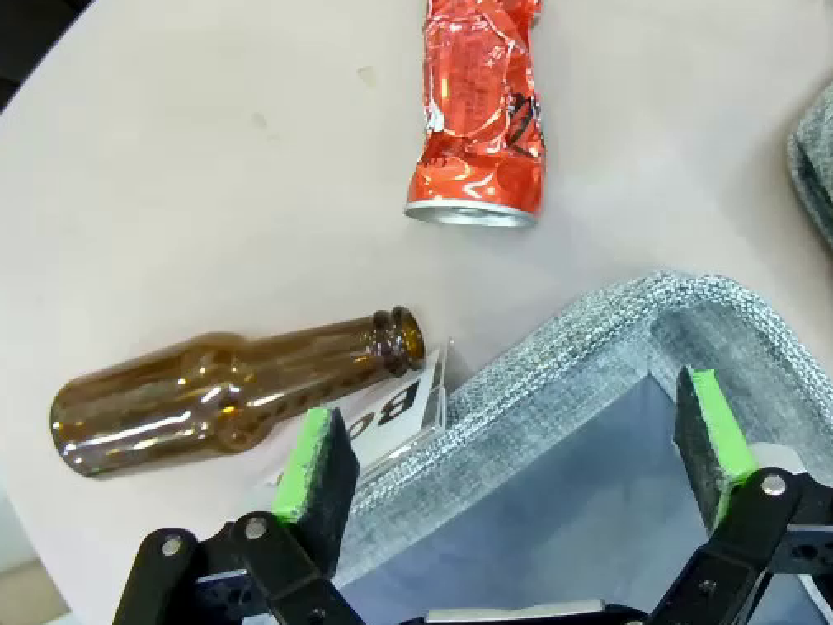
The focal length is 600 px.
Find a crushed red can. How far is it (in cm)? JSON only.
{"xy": [479, 73], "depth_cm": 21.9}
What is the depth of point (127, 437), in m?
0.218
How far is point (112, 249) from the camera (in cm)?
28.6
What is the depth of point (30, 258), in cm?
29.8
